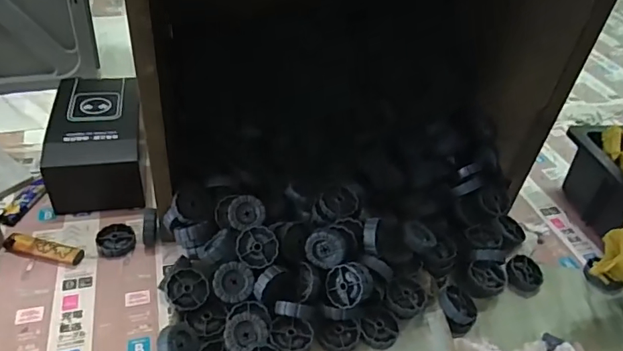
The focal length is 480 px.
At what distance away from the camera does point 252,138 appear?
0.57 m

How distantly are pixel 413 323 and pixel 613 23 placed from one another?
1.04m

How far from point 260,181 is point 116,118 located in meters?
0.19

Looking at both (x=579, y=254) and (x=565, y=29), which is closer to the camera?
(x=565, y=29)

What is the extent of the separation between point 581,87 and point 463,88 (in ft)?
1.42

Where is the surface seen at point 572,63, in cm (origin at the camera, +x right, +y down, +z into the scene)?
(26.1, -11.2, 48.2)

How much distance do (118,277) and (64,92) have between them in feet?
0.83

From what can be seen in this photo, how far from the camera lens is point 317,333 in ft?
1.46

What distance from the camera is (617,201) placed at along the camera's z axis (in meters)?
0.54

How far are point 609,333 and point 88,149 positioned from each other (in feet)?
1.90

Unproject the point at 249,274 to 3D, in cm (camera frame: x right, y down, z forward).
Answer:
(-5.8, 9.3, 45.3)

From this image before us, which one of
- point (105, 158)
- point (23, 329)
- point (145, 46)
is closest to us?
point (145, 46)

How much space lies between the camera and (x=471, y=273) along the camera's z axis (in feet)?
1.67

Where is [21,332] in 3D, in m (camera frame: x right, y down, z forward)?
(-0.263, 0.142, 0.436)

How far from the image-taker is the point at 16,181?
0.57 m

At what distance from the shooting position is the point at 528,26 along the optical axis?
530mm

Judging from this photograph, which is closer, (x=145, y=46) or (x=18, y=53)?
(x=145, y=46)

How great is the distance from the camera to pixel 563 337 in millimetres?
477

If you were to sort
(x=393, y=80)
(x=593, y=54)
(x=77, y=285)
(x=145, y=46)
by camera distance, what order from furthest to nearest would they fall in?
(x=593, y=54) → (x=393, y=80) → (x=77, y=285) → (x=145, y=46)

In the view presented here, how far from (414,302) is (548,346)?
0.13 metres

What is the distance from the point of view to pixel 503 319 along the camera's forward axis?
49.2cm

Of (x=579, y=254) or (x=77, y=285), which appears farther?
(x=579, y=254)

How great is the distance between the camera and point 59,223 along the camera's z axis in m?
0.54
